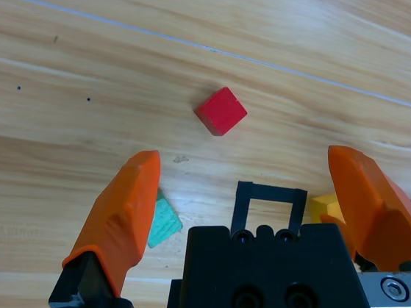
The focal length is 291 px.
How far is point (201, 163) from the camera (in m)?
0.354
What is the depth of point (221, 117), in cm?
31.8
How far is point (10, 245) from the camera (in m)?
0.299
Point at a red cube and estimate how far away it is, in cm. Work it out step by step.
Position in the image: (221, 110)
Endpoints: (208, 97), (233, 127)
Apparent size = √((233 − 208)² + (127 − 97)²) = 39 px
Actual size ≈ 4.3 cm
Distance from the camera = focal length × actual size ÷ apparent size = 291 × 4.3 ÷ 39 = 32.1 cm
